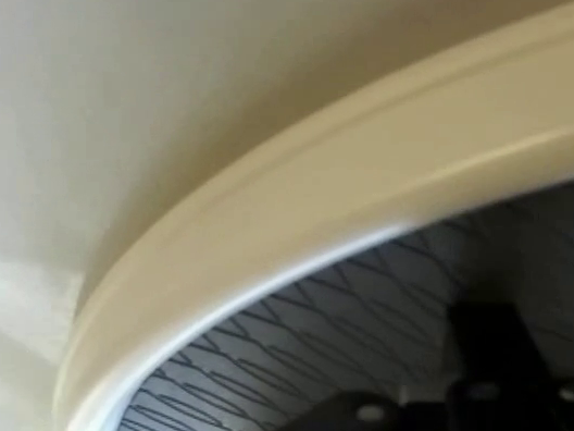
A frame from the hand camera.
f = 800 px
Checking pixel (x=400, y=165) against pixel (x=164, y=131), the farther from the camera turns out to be pixel (x=164, y=131).
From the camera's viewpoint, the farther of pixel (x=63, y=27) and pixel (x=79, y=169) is pixel (x=79, y=169).
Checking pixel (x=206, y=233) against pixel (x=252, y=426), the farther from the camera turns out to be pixel (x=252, y=426).
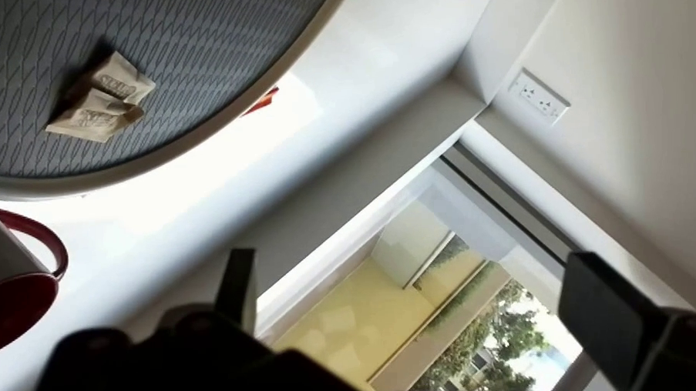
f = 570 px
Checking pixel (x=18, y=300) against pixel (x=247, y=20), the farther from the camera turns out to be pixel (x=247, y=20).
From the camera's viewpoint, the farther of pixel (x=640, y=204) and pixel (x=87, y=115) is pixel (x=640, y=204).
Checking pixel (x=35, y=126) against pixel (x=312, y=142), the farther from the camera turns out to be pixel (x=312, y=142).
